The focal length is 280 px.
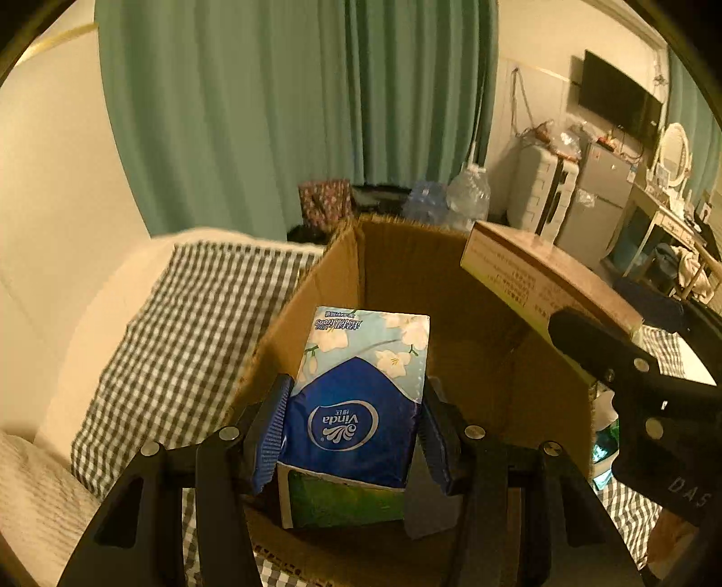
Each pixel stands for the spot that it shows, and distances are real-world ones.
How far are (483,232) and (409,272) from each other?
145 mm

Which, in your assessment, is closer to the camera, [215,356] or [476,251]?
[476,251]

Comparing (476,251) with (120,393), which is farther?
(120,393)

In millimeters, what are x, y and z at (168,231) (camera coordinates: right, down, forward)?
(-516, -223, 649)

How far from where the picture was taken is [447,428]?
76 millimetres

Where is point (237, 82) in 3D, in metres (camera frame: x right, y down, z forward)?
(-0.348, -0.704, 0.591)

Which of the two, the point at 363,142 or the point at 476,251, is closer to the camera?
the point at 476,251

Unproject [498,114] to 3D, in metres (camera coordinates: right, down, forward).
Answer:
(0.903, -1.182, 1.190)

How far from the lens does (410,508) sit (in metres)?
0.197

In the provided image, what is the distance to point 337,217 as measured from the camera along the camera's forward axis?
142.7 cm

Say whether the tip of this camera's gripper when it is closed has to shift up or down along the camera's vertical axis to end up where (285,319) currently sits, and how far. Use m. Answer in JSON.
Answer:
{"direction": "up", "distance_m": 0.028}

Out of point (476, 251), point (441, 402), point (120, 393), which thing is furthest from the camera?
point (120, 393)

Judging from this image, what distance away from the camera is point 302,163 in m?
1.269

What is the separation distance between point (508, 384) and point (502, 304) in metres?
0.099

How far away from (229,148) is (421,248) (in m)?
0.753

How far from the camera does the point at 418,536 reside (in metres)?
0.180

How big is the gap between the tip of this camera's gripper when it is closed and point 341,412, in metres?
0.042

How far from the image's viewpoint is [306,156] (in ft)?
4.176

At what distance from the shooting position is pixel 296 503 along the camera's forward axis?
153 mm

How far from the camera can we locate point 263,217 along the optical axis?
3.172 ft

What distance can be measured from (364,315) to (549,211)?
1.610 metres

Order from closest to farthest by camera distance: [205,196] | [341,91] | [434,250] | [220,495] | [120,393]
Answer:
1. [220,495]
2. [434,250]
3. [120,393]
4. [205,196]
5. [341,91]

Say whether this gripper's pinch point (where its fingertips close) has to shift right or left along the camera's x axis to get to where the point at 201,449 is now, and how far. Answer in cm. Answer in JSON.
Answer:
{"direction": "left", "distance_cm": 4.2}

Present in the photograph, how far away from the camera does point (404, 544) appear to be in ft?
0.580

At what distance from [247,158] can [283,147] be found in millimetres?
318

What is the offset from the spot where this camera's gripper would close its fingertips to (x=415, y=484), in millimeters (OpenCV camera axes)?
(60, 124, 81)
